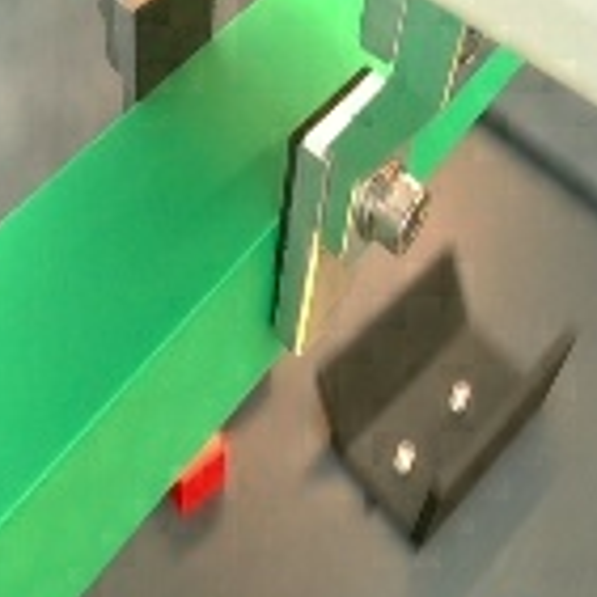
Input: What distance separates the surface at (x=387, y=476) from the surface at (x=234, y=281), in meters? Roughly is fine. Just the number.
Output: 0.28
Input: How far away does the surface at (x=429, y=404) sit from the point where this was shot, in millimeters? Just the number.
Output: 415
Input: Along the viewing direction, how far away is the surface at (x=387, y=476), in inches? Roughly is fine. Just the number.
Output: 15
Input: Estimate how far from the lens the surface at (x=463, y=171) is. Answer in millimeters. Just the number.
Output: 539
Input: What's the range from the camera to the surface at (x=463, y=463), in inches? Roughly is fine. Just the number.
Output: 14
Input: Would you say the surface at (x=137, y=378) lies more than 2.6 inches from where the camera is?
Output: yes
